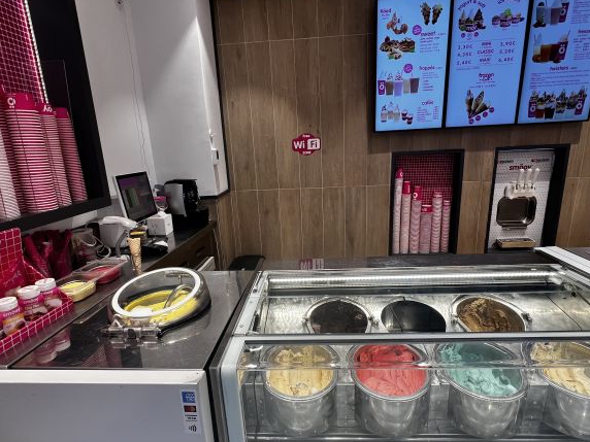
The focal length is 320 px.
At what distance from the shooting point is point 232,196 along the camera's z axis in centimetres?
344

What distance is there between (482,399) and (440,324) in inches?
11.0

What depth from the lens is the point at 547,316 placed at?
3.78 ft

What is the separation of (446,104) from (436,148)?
405 mm

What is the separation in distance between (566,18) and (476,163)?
1.29 meters

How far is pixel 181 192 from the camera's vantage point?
2.71 meters

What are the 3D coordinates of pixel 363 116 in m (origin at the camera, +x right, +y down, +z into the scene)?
(0.67, -1.00, 3.18)

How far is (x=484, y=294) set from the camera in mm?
1242

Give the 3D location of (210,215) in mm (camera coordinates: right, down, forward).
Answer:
(-789, -43, 3053)

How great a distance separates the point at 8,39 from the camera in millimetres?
1623

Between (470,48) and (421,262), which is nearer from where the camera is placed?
(421,262)

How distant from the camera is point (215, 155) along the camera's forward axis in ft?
9.70

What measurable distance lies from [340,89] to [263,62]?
0.79 m

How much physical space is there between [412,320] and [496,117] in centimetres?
260

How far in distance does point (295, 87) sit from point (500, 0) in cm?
181

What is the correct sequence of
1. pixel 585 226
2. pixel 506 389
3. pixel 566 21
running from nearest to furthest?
pixel 506 389 < pixel 566 21 < pixel 585 226

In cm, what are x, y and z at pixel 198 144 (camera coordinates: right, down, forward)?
(-84, -67, 287)

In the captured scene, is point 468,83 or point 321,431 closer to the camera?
point 321,431

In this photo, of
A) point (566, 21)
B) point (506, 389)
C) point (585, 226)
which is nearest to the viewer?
point (506, 389)

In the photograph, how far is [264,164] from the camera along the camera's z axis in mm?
3347

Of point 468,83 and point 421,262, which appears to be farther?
point 468,83

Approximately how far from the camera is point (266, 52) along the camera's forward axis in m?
3.14

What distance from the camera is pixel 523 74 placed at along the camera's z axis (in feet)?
9.32
